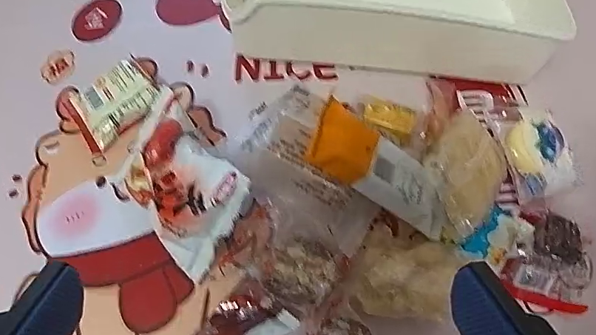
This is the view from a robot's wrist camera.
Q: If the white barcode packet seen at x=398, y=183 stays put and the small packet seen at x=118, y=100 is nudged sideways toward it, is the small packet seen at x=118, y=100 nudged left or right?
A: Right.
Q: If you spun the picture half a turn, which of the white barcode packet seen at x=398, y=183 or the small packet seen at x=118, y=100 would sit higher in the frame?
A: The white barcode packet.
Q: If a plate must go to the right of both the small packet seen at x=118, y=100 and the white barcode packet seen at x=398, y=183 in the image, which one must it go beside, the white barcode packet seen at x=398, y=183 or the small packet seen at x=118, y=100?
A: The white barcode packet.
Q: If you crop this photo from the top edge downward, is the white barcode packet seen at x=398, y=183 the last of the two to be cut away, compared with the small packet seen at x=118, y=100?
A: Yes.
